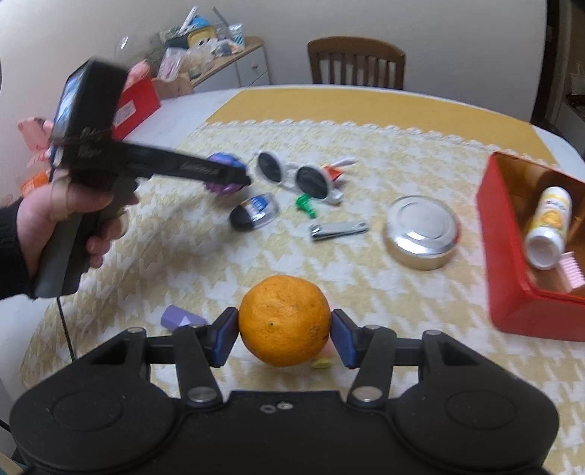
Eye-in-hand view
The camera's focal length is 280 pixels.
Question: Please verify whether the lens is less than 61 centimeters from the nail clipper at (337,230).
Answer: yes

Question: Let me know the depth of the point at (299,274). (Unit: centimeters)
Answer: approximately 24.8 centimeters

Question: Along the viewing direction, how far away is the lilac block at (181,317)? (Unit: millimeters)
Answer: approximately 215 millimeters

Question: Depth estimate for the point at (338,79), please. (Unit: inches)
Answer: approximately 43.2 inches

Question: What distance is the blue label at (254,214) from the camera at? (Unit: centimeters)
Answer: approximately 28.6 centimeters

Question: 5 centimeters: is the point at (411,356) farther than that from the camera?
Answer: yes

